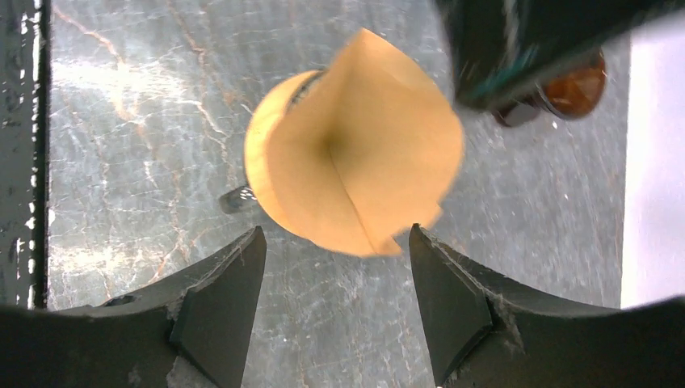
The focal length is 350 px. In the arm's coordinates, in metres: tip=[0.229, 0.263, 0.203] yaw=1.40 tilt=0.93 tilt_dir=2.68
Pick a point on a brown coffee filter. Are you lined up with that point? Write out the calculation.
Brown coffee filter: pixel (353, 159)
Going straight down, the gripper lands at: (318, 228)
Error right in the image ≈ 0.038 m
Error up in the image ≈ 0.039 m
Image right, in the arm's axes = (cos(yaw), sin(yaw)) = (cos(1.40), sin(1.40)) = (0.170, 0.985)
Image up, in the arm's axes = (-sin(yaw), cos(yaw)) = (-0.985, 0.170)
Move = error right · image right + error up · image up = 0.038 · (0.170, 0.985) + 0.039 · (-0.985, 0.170) = (-0.032, 0.044) m
New position = tip + move = (0.229, 0.263) + (-0.032, 0.044) = (0.197, 0.307) m
Distance to move = √((-0.032)² + 0.044²) = 0.054 m
Lined up (within 0.02 m)? 0.054 ≥ 0.02, so no
